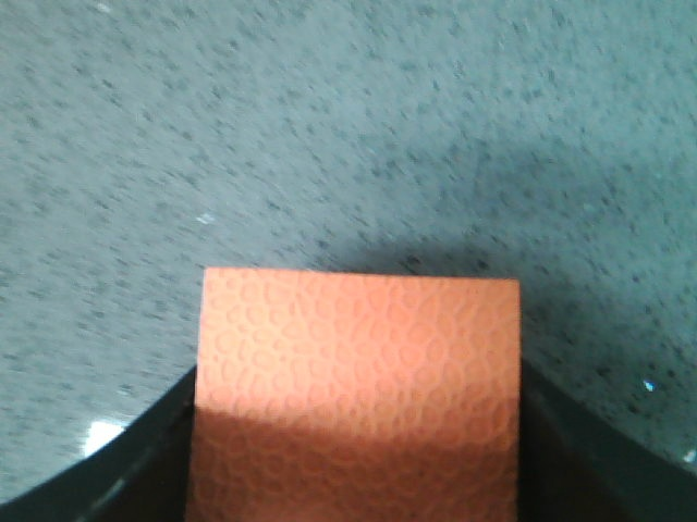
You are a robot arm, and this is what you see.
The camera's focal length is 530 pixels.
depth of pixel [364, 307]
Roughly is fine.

Roughly 0.10 m

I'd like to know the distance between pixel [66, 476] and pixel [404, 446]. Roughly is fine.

Roughly 0.05 m

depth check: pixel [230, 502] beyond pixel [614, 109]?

No

